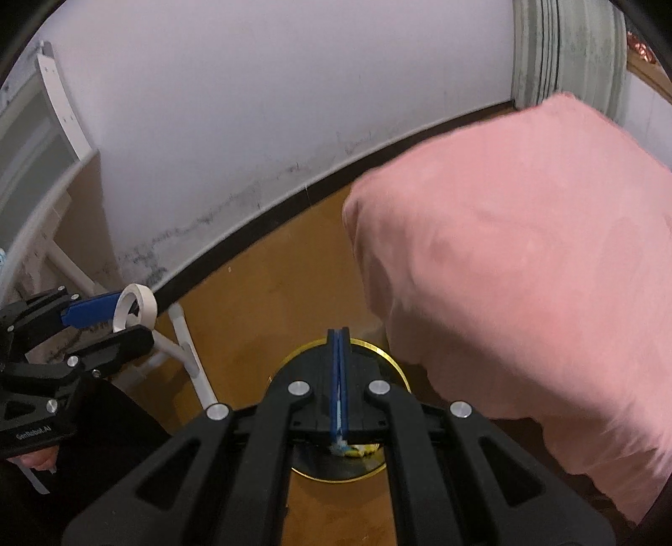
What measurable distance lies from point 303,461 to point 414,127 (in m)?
1.406

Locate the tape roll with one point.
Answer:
(138, 306)

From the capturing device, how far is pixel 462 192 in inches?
13.47

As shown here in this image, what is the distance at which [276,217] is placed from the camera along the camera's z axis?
963mm

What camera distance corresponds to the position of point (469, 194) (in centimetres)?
33.9

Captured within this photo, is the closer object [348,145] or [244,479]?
[244,479]

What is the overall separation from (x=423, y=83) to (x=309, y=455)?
150.3 cm

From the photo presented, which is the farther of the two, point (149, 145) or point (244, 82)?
point (244, 82)

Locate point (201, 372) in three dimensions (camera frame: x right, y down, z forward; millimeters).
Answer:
(-404, 290, 655)

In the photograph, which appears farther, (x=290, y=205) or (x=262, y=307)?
(x=290, y=205)

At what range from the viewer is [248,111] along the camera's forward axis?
641 mm

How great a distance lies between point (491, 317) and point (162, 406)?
0.904 meters

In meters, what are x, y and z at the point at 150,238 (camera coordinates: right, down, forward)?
(-0.609, -0.120, 0.676)

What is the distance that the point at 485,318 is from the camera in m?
0.245

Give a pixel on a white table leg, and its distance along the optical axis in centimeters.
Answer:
[184,337], 73.0 centimeters

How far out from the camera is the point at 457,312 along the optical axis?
26.8cm

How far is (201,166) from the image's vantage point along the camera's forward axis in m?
0.663

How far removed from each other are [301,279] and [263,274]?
0.480ft

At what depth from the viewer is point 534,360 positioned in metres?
0.202
